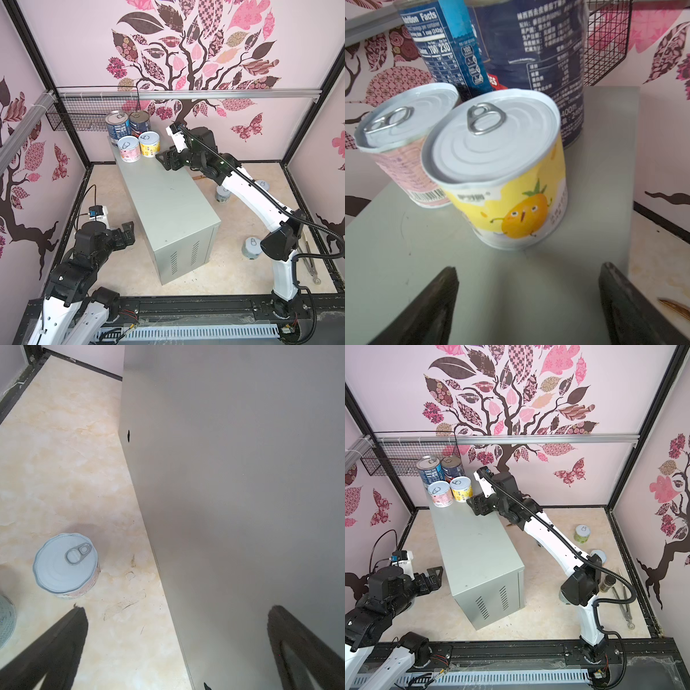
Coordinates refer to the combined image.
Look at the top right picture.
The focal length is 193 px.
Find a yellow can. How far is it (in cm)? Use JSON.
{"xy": [507, 184], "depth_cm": 8.1}
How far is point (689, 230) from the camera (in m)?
0.44
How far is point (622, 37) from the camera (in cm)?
29.5
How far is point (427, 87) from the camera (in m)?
0.16
